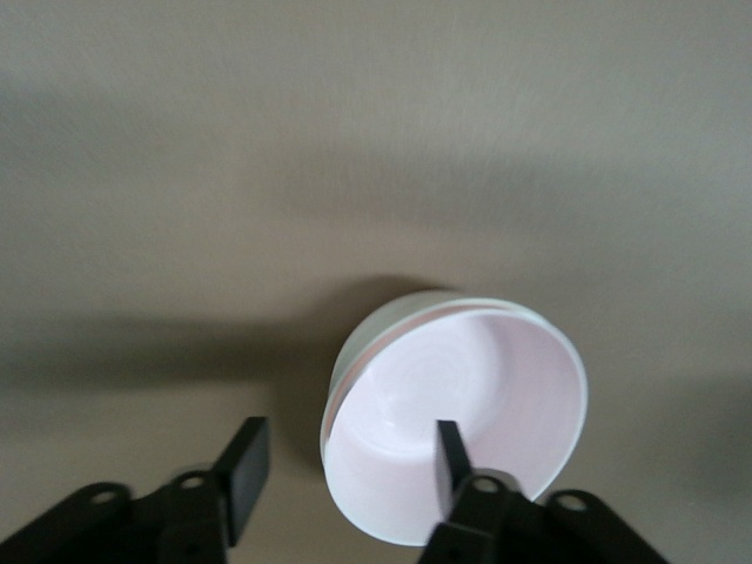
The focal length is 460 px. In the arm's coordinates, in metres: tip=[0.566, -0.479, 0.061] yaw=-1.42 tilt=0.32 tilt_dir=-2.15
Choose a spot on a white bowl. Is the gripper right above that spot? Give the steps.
White bowl: at (482, 363)
Where the gripper would land: (327, 379)
Error right in the picture ≈ 0.076 m
Error up in the picture ≈ 0.003 m
Picture right, in the arm's axes = (cos(yaw), sin(yaw)) = (cos(-1.42), sin(-1.42)) = (0.150, -0.989)
Picture up, in the arm's axes = (-sin(yaw), cos(yaw)) = (0.989, 0.150)
Move = error right × picture right + error up × picture up = 0.076 × (0.150, -0.989) + 0.003 × (0.989, 0.150) = (0.014, -0.075) m
Target = tip + move = (0.566, -0.479) + (0.014, -0.075) = (0.580, -0.554) m
Length of the move = √(0.014² + (-0.075)²) = 0.076 m
Lined up (within 0.02 m)? 0.076 ≥ 0.02, so no
